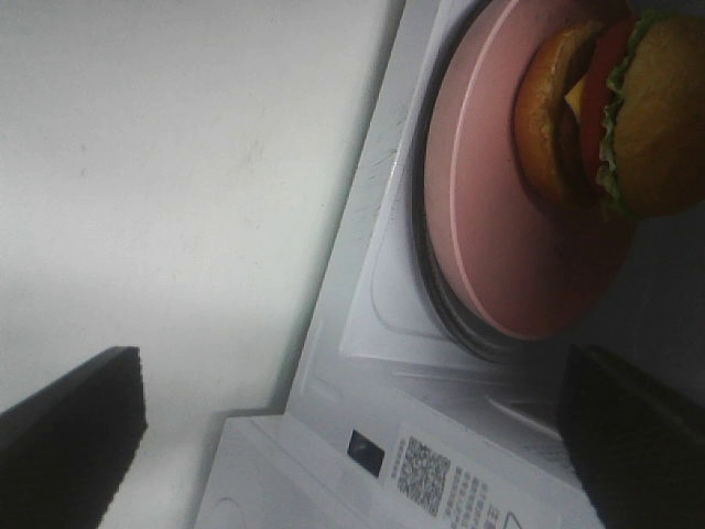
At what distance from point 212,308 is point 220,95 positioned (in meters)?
0.105

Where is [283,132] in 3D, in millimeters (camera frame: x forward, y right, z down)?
(289, -36, -58)

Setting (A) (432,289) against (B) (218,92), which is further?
(A) (432,289)

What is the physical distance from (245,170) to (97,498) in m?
0.197

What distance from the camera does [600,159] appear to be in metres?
0.276

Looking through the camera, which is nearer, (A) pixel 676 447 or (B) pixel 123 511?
(A) pixel 676 447

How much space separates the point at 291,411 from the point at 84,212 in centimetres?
13.9

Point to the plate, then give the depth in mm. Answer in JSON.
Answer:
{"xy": [507, 220], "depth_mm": 329}

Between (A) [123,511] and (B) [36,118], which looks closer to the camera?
(B) [36,118]

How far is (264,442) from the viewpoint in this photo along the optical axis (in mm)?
259

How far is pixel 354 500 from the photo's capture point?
21.3cm

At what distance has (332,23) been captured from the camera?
0.984 ft

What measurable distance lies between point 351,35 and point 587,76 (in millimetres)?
126

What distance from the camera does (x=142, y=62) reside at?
242mm

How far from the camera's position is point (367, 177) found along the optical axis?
29.4cm

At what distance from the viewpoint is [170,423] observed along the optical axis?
0.274 m

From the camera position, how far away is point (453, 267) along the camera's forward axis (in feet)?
0.879

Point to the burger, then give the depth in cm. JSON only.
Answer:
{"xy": [617, 110], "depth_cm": 26.8}

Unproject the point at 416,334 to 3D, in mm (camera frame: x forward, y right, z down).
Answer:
(314, 37, 52)
